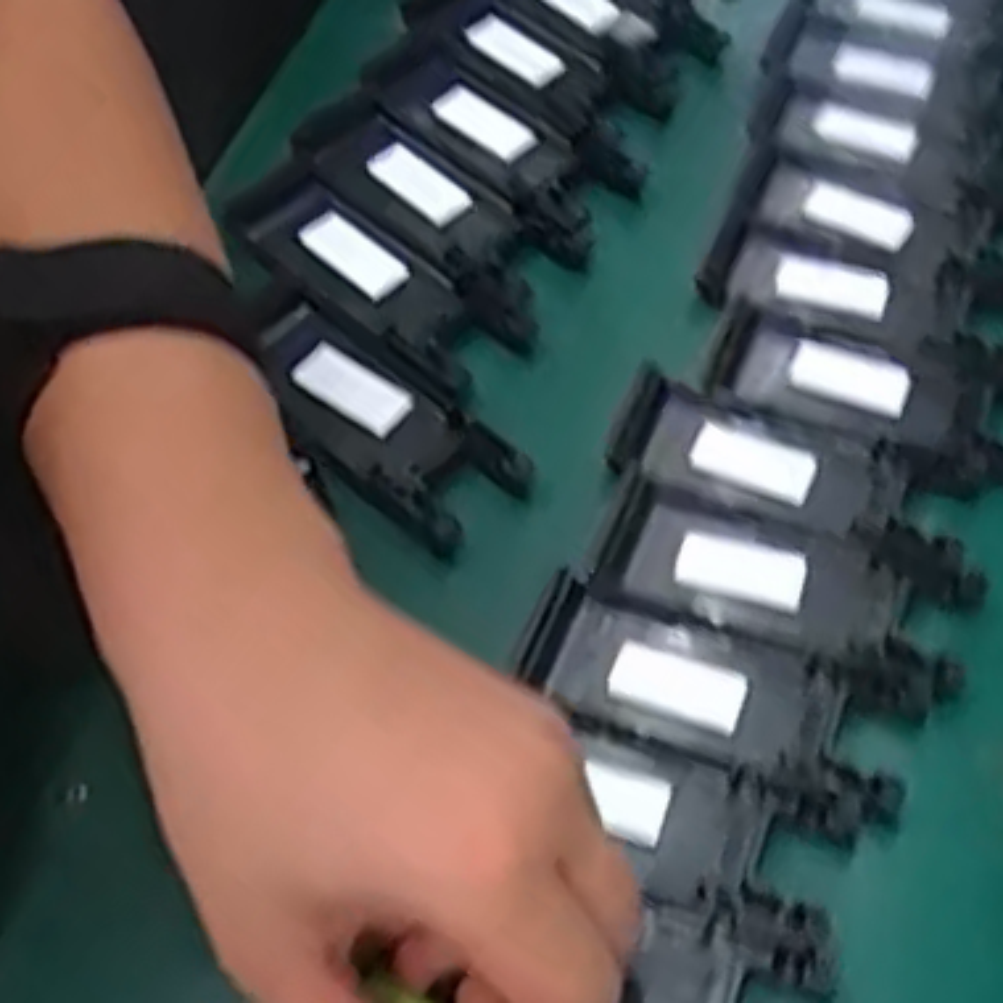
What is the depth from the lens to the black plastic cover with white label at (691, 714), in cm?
38.0
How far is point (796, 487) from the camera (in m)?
0.41
